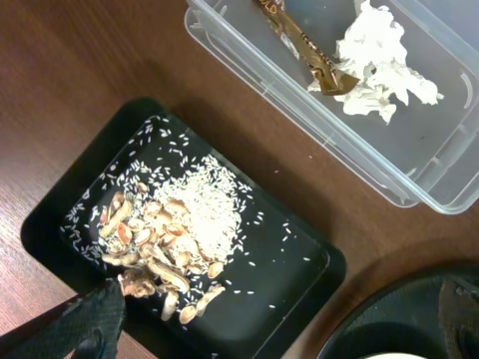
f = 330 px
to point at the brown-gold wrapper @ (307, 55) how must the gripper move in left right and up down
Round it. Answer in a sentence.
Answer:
Adjust 0.02 m right and 0.04 m up.
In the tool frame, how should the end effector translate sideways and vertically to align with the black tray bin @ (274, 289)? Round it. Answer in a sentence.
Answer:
Move the gripper 0.01 m left and 0.19 m down.
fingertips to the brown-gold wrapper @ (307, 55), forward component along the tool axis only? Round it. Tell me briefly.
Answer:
About 0.27 m.
